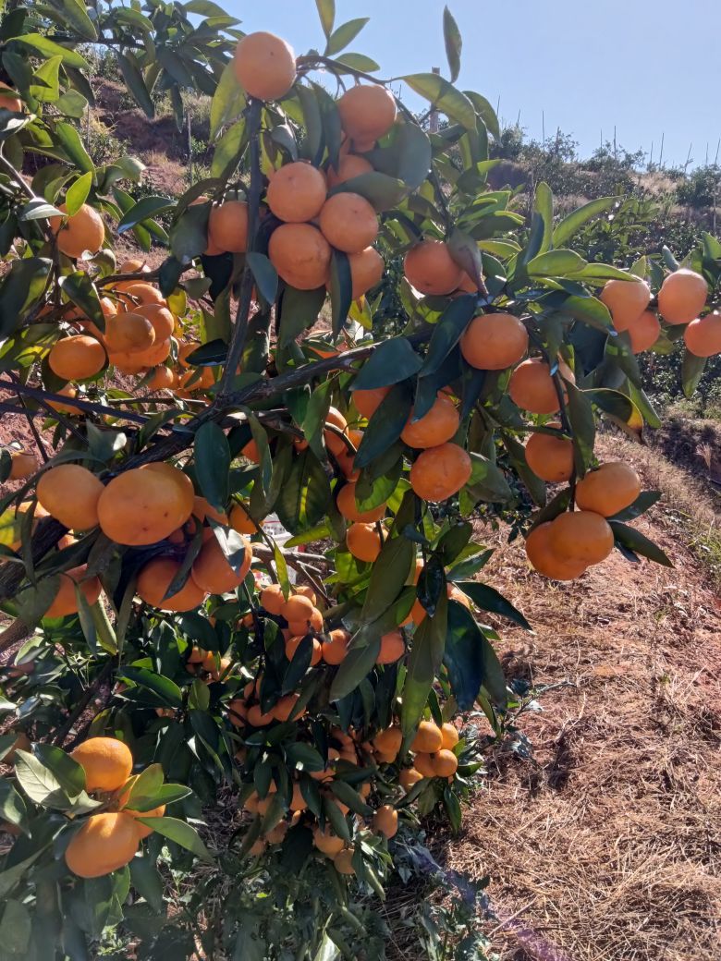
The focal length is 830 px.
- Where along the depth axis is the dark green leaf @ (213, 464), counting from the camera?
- Approximately 62.7 centimeters
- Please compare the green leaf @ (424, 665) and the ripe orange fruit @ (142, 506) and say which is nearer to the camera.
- The ripe orange fruit
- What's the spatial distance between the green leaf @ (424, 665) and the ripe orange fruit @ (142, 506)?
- Approximately 28.3 centimeters
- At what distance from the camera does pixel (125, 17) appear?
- Approximately 86.4 centimeters
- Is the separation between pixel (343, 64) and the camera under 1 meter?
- Yep
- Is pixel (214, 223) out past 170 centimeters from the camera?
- Nope
